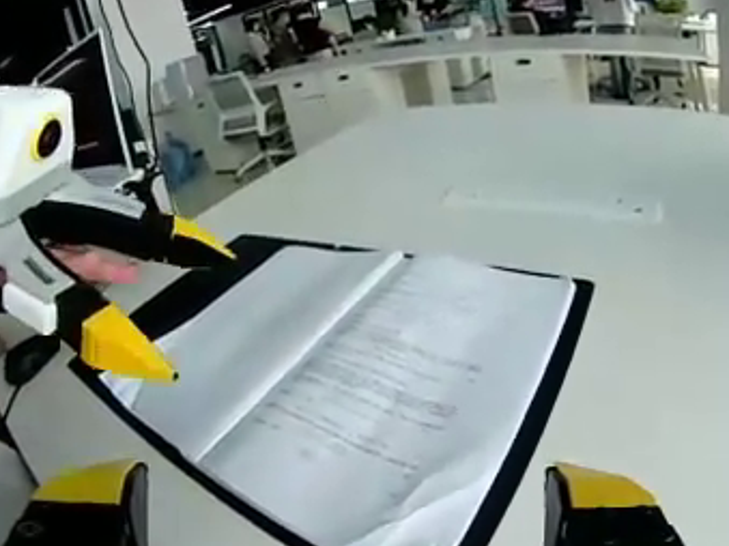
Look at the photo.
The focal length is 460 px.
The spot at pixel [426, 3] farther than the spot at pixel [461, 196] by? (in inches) ~167.6 inches.
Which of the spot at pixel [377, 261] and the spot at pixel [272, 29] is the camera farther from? The spot at pixel [272, 29].
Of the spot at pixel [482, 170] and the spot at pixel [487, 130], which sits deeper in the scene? The spot at pixel [487, 130].
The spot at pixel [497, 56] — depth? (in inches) ~85.7 inches.
